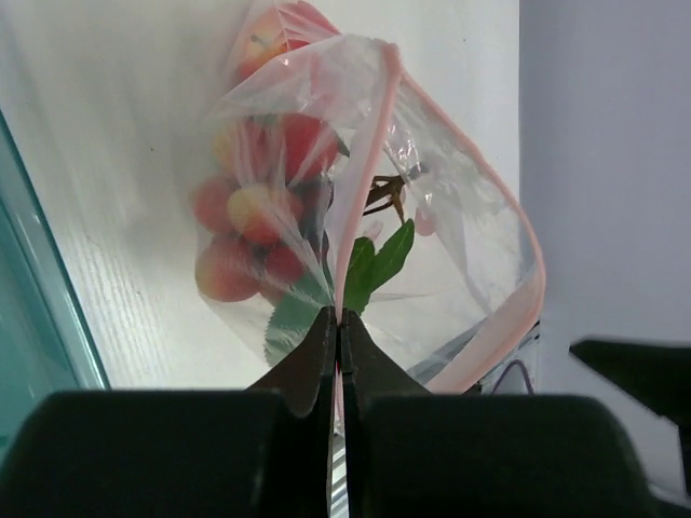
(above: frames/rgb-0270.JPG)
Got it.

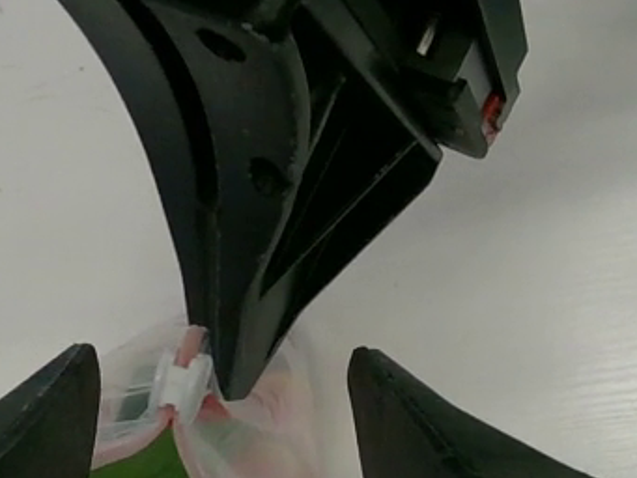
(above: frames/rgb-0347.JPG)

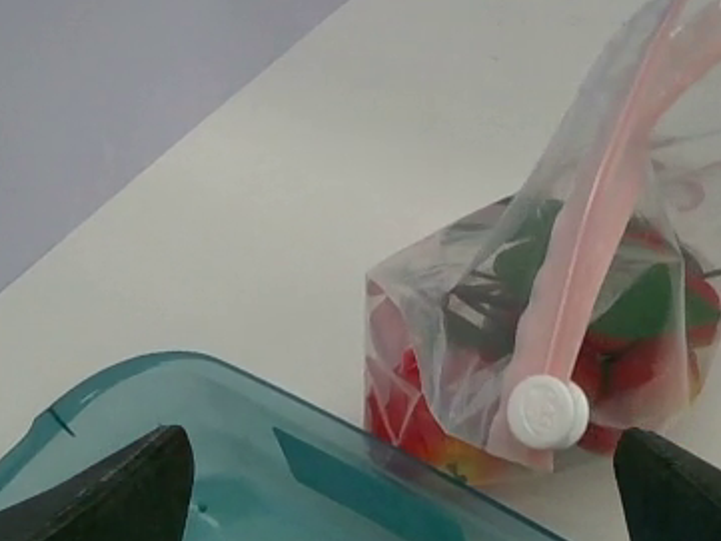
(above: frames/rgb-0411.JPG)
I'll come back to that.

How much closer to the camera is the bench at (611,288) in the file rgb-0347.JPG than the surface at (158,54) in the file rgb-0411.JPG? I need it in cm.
33.2
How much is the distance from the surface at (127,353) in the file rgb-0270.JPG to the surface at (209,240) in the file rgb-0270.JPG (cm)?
10.6
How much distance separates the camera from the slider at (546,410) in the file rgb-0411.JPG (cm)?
17.9
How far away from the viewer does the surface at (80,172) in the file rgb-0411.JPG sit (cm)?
70.4
